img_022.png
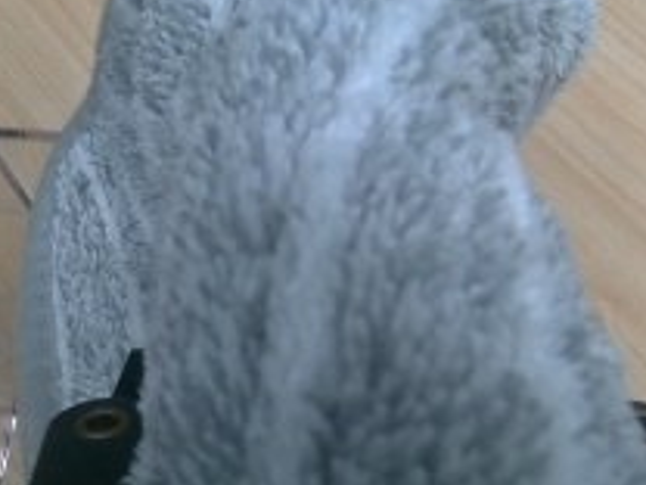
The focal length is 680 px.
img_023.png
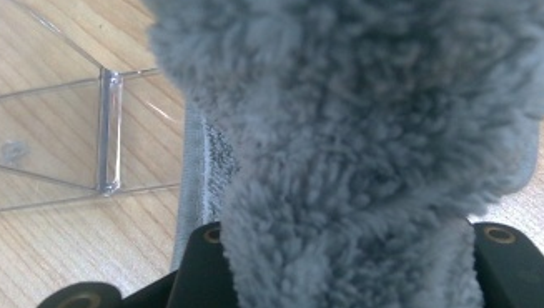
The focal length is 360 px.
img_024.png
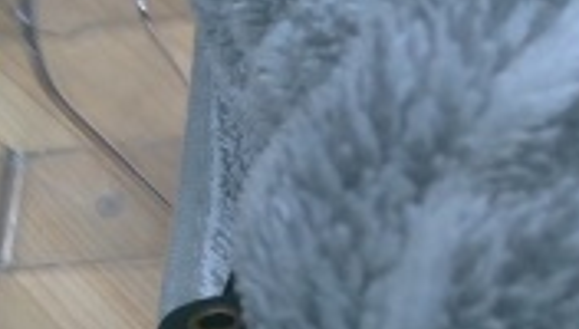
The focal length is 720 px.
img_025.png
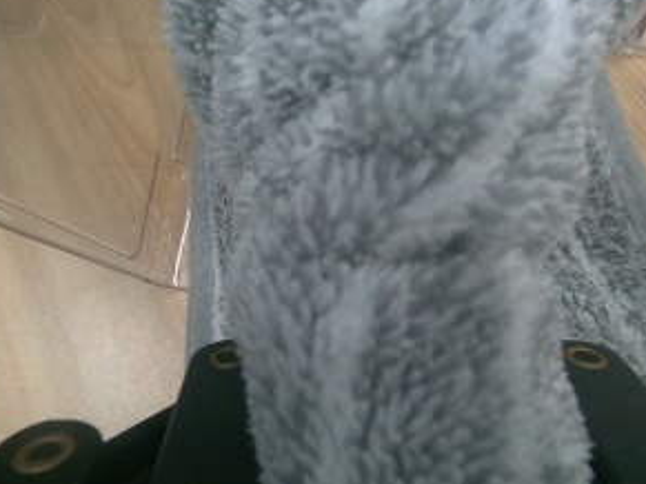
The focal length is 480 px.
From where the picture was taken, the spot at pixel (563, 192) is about 6 centimetres away.
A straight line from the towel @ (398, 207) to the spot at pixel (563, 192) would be 2 centimetres long.
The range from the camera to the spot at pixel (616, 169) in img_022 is 29 centimetres.
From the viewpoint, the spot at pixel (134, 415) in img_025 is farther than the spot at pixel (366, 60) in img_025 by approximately 10 centimetres.
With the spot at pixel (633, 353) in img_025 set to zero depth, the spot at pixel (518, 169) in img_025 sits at -8 centimetres.
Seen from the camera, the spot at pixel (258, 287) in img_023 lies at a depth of 6 centimetres.
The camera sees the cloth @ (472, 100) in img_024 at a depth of 6 centimetres.
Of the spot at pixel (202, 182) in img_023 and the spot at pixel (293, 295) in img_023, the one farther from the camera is the spot at pixel (202, 182) in img_023.
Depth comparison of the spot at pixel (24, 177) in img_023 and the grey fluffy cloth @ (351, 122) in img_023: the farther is the spot at pixel (24, 177) in img_023.
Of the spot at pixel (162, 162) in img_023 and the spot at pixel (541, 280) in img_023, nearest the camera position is the spot at pixel (541, 280) in img_023.
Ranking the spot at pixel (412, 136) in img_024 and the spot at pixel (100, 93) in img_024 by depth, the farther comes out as the spot at pixel (100, 93) in img_024.
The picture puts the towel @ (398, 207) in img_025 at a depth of 6 centimetres.
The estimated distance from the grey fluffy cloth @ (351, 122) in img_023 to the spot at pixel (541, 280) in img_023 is 4 centimetres.
